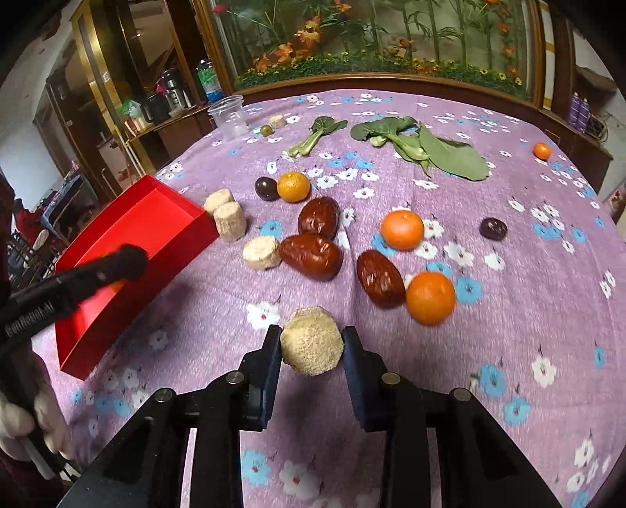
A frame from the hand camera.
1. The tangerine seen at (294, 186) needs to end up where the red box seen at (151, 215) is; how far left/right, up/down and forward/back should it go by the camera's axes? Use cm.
21.4 left, 0.4 down, 6.2 forward
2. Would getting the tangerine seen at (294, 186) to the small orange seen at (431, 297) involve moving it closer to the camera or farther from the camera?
closer
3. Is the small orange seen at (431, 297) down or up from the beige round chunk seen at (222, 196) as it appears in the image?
down
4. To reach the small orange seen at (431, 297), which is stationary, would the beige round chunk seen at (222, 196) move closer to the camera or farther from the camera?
closer
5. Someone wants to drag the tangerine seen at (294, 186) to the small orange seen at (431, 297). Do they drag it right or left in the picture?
right
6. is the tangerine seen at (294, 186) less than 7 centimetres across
Yep.
